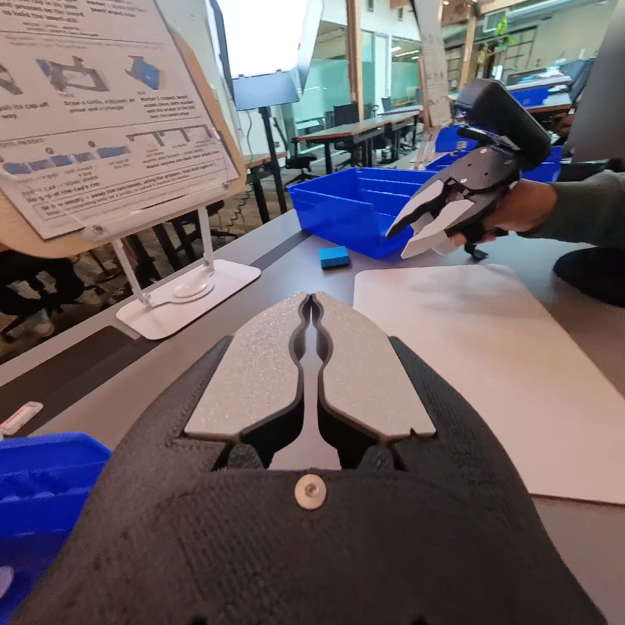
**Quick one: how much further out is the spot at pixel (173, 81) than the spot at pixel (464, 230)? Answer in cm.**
Depth difference is 7.0 cm.

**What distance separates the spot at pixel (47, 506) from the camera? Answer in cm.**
It's about 18.4 cm away.

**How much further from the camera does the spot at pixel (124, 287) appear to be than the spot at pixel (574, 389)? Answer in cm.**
Just about 175.6 cm.

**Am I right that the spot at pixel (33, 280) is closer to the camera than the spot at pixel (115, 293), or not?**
Yep

